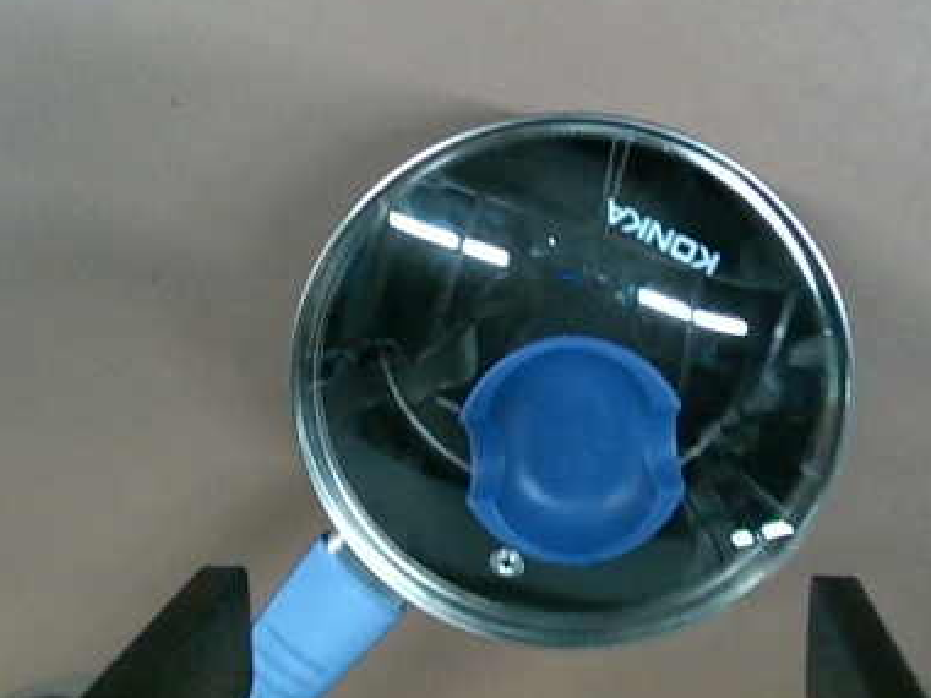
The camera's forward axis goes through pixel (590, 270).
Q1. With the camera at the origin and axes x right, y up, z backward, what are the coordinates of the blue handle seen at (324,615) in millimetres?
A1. (-86, -112, -306)

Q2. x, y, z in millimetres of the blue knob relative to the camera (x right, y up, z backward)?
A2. (-5, -39, -246)

